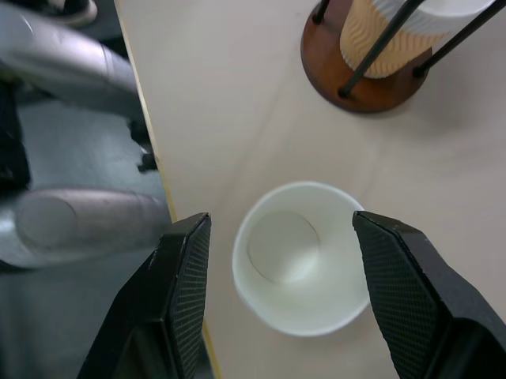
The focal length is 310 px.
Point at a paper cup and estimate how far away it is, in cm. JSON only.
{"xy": [299, 276], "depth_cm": 24.1}
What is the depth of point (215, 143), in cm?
25.2
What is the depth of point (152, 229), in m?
0.469
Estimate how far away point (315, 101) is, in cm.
26.2
